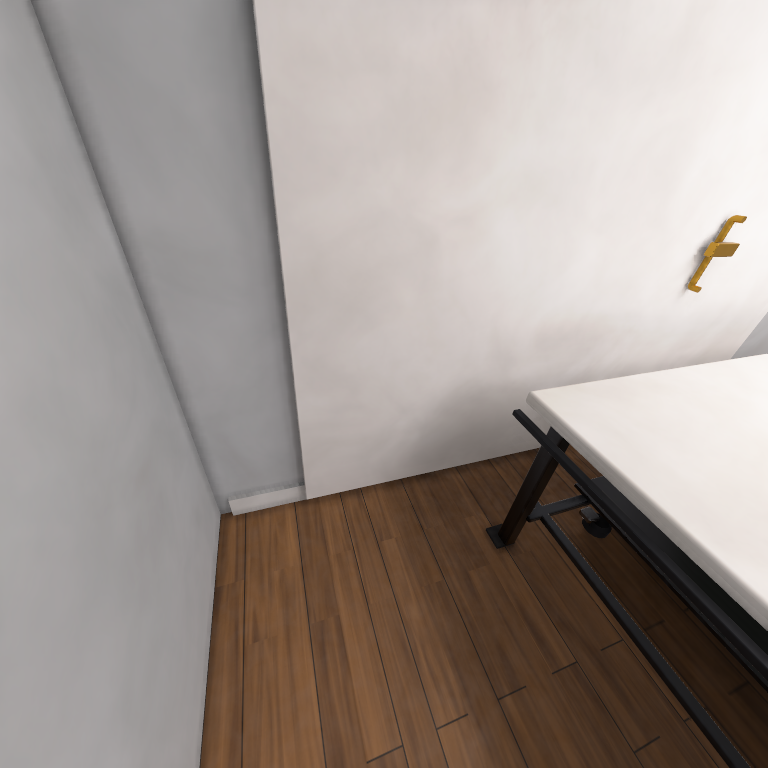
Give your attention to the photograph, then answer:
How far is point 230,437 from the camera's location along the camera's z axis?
3.816 ft

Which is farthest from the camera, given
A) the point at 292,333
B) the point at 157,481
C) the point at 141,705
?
the point at 292,333

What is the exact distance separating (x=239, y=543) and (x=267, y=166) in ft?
4.190

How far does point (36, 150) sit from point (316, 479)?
3.796 feet

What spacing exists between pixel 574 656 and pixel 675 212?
5.026ft

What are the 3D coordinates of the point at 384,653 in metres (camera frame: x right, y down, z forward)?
(0.002, 0.849, 1.028)

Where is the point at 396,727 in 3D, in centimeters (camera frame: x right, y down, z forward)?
(3.4, 94.4, 89.7)

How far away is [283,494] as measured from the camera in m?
1.393

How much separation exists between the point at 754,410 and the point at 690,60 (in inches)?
38.66

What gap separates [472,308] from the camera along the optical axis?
3.602ft

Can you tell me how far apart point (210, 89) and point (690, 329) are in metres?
2.062

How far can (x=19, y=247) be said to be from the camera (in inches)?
17.48

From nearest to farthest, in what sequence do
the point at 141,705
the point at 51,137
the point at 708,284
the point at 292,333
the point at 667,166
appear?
the point at 51,137 → the point at 141,705 → the point at 292,333 → the point at 667,166 → the point at 708,284

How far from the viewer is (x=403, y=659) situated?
1.019m

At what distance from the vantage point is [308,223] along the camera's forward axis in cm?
79.9

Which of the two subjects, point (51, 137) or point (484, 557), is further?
point (484, 557)

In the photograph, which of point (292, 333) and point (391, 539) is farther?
point (391, 539)

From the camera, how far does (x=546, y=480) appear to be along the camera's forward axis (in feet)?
3.650

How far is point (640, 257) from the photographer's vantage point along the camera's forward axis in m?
1.203

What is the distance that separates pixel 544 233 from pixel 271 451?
121.1 centimetres

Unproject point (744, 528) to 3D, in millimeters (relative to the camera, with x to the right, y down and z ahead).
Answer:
(699, 280, 633)

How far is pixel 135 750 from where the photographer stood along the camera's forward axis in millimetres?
559

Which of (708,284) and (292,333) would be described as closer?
(292,333)
